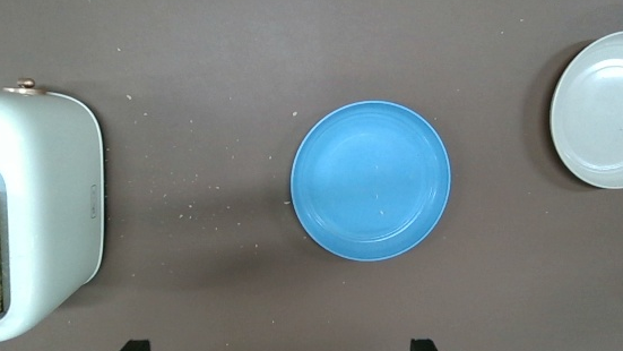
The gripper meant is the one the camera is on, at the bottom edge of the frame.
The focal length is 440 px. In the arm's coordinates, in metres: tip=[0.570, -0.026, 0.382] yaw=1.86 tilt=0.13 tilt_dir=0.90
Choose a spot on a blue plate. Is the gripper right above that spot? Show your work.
Blue plate: at (370, 172)
Where the gripper would land: (277, 172)
Error right in the image ~ 0.116 m
Error up in the image ~ -0.004 m
Image right, in the arm's axes = (cos(yaw), sin(yaw)) = (cos(1.86), sin(1.86)) = (-0.285, 0.958)
Image up, in the arm's axes = (-sin(yaw), cos(yaw)) = (-0.958, -0.285)
Move = error right * image right + error up * image up = 0.116 * (-0.285, 0.958) + (-0.004) * (-0.958, -0.285) = (-0.029, 0.112) m
New position = tip + move = (0.570, -0.026) + (-0.029, 0.112) = (0.541, 0.086) m
Distance to move = sqrt((-0.029)**2 + 0.112**2) = 0.116 m
Lined up (within 0.02 m)? 0.116 >= 0.02, so no
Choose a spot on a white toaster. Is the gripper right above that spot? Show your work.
White toaster: at (26, 138)
Where the gripper would land: (277, 172)
Error right in the image ~ -0.210 m
Error up in the image ~ 0.061 m
Image right, in the arm's axes = (cos(yaw), sin(yaw)) = (cos(1.86), sin(1.86)) = (-0.285, 0.958)
Image up, in the arm's axes = (-sin(yaw), cos(yaw)) = (-0.958, -0.285)
Move = error right * image right + error up * image up = -0.210 * (-0.285, 0.958) + 0.061 * (-0.958, -0.285) = (0.001, -0.219) m
New position = tip + move = (0.570, -0.026) + (0.001, -0.219) = (0.571, -0.245) m
Distance to move = sqrt(0.001**2 + (-0.219)**2) = 0.219 m
Lined up (within 0.02 m)? 0.219 >= 0.02, so no
